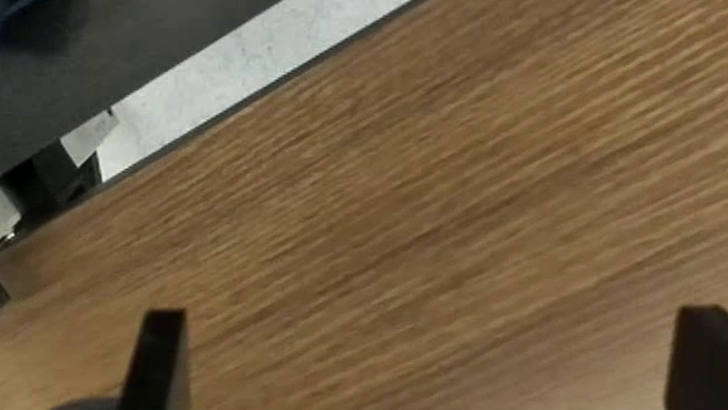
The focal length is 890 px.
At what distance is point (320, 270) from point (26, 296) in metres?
0.099

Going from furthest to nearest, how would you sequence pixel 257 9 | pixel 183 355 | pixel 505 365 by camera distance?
pixel 505 365, pixel 257 9, pixel 183 355

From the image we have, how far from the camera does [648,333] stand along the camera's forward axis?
0.305m

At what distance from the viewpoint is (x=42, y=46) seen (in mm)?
264

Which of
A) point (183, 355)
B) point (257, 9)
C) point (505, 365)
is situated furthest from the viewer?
point (505, 365)

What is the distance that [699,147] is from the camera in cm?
28.6

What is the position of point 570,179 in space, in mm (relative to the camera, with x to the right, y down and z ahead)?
(64, -8, 288)

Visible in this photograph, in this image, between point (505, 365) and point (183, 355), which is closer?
point (183, 355)

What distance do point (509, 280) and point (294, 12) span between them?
111 mm

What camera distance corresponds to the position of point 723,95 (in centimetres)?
28.2

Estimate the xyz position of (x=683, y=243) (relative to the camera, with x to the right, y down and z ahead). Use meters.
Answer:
(0.102, 0.013, 0.296)

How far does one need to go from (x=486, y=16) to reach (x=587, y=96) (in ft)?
0.131

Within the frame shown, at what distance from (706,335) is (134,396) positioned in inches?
3.72

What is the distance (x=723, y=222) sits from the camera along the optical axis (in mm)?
294

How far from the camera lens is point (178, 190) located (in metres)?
0.282

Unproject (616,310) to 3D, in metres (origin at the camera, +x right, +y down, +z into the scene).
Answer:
(0.083, 0.035, 0.302)

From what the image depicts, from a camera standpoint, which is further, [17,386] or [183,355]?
[17,386]

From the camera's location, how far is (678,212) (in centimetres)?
29.3

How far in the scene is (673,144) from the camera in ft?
0.937

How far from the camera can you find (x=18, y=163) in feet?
0.908

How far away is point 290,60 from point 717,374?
0.173 meters

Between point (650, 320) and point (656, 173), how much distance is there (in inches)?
2.00

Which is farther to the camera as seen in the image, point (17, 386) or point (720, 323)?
point (17, 386)
